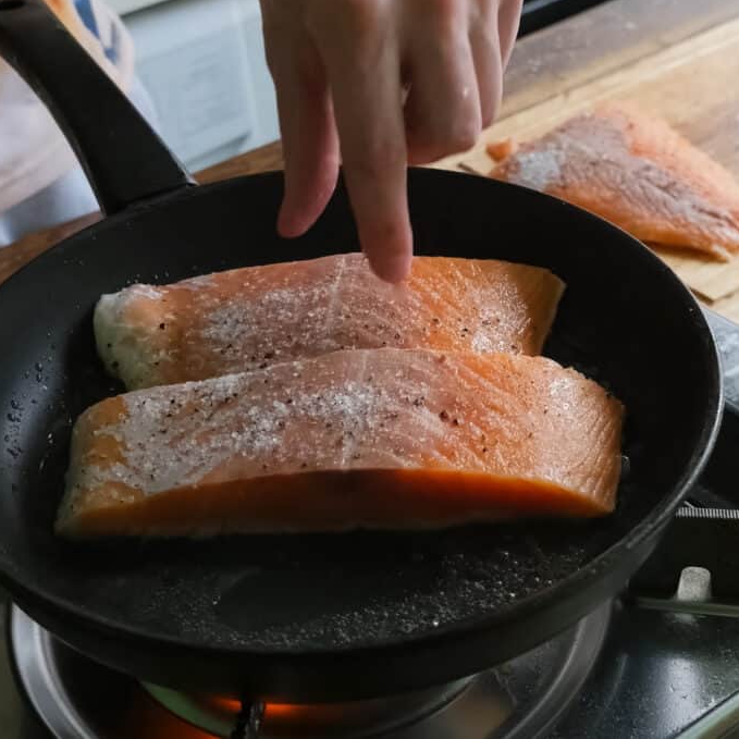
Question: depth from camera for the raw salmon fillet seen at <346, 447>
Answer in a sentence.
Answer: The raw salmon fillet seen at <346, 447> lies at roughly 577 millimeters from the camera.

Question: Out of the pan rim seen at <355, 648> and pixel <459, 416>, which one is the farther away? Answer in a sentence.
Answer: Of the two, the pan rim seen at <355, 648> and pixel <459, 416>, the farther is pixel <459, 416>.

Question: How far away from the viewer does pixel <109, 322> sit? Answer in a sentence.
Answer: Pixel <109, 322> is at a depth of 643 millimeters.

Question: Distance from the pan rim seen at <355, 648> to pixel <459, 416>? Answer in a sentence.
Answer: The segment joining pixel <459, 416> and the pan rim seen at <355, 648> has a length of 144 millimeters.

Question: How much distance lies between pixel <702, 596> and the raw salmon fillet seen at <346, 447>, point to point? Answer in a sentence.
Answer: Going straight from pixel <702, 596> to the raw salmon fillet seen at <346, 447> covers 138 millimeters.

